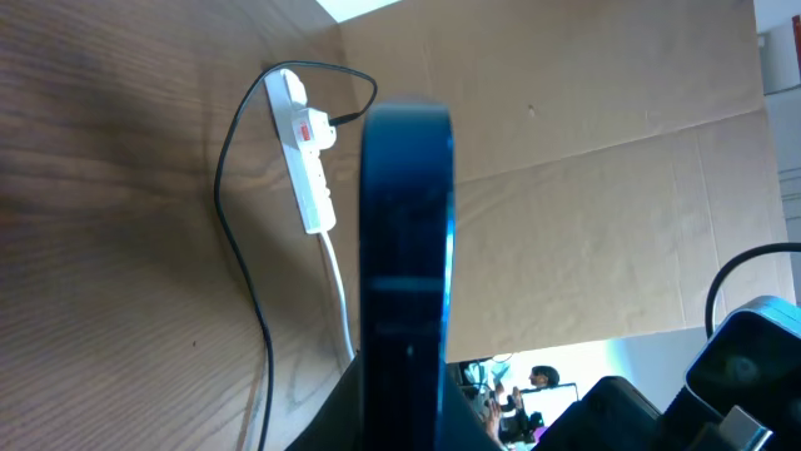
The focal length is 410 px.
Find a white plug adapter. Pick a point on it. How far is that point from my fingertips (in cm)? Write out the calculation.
Where the fingertips would meet: at (399, 369), depth ≈ 9.5 cm
White plug adapter: at (307, 135), depth ≈ 48.4 cm
Ahead = object depth - fingertip depth = 48.4 - 9.5 = 38.9 cm
Right of the fingertips ≈ -11.3 cm
Down from the fingertips ≈ -14.1 cm
Distance = sqrt(ahead^2 + right^2 + down^2) = sqrt(38.9^2 + (-11.3)^2 + (-14.1)^2) = 42.9 cm
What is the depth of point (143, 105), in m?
0.296
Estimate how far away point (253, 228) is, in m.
0.405
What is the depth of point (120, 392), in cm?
23.3
